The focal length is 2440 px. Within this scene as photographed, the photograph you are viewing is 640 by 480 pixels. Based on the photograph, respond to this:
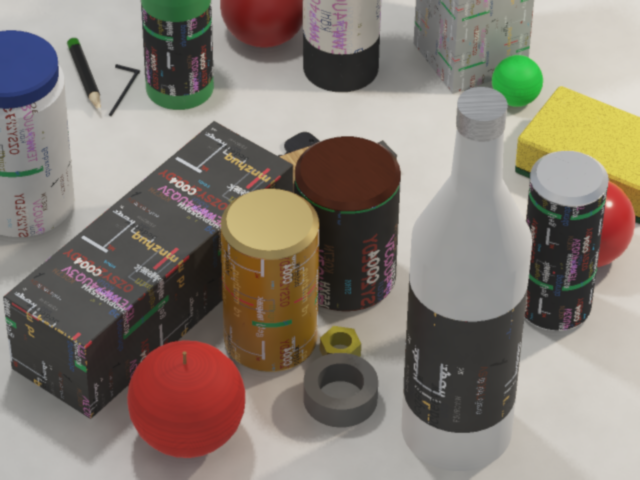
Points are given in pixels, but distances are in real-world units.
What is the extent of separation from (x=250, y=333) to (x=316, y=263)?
6.9cm

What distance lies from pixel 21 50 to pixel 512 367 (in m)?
0.420

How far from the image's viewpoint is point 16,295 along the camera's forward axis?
1651 millimetres

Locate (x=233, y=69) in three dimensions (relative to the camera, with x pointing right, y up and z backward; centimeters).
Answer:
(-6.8, 13.4, -192.4)

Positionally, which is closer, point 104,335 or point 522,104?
point 104,335

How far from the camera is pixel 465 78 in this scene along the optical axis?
1901 millimetres

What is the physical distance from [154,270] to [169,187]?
81mm

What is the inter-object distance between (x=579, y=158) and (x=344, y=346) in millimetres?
214

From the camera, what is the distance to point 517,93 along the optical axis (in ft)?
6.143

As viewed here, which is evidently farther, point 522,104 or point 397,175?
point 522,104

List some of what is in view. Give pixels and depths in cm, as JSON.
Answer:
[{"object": "pencil", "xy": [84, 72], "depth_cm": 190.6}]

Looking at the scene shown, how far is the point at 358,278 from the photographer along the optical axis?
1.717m

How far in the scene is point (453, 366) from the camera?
1.570 meters

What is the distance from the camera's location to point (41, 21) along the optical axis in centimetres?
196.2

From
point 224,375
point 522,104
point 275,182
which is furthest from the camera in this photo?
point 522,104

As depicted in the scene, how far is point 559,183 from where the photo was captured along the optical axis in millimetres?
1648

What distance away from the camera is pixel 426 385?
5.236ft

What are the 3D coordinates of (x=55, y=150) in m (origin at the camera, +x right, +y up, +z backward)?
(-0.189, 0.064, -1.744)
